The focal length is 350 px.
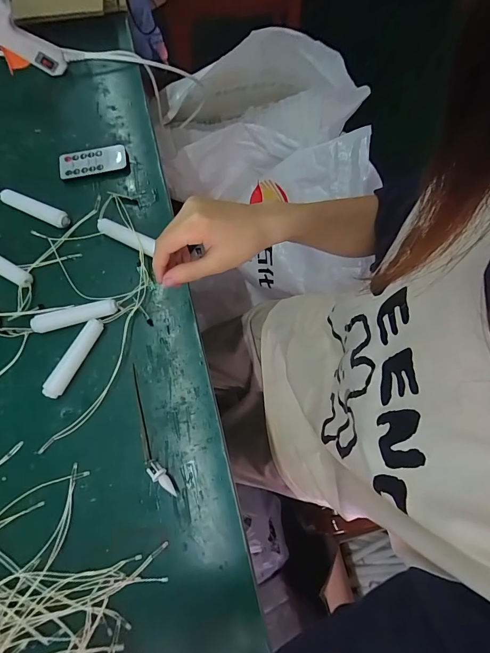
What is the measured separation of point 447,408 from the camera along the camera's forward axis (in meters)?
0.224

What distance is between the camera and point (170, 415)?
1.195ft

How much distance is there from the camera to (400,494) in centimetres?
25.6

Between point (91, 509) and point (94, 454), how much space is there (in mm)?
52

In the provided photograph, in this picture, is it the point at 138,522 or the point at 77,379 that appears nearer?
the point at 138,522

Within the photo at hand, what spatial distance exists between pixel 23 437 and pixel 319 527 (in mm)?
540

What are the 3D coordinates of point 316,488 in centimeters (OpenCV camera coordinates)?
(11.7, 26.4, 57.2)

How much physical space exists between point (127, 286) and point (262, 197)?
0.426 m

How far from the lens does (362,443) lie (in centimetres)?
31.6

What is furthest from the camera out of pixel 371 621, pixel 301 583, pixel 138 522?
pixel 301 583

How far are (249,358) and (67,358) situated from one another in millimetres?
333

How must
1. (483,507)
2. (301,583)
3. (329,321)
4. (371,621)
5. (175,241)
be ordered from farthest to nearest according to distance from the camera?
(301,583), (329,321), (175,241), (371,621), (483,507)

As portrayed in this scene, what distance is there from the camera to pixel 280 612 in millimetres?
869

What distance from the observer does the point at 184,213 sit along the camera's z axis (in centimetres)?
30.3

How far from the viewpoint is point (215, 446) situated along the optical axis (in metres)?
0.355

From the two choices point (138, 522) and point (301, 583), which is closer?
point (138, 522)

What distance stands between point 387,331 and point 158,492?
263mm

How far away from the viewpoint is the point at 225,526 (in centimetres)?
33.3

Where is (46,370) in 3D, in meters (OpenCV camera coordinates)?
(-0.215, 0.048, 0.380)

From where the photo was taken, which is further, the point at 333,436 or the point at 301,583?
the point at 301,583

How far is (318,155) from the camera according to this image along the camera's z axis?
598mm

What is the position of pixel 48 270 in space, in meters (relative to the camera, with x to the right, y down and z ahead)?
(-0.231, -0.065, 0.414)

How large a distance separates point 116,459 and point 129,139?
0.399 metres
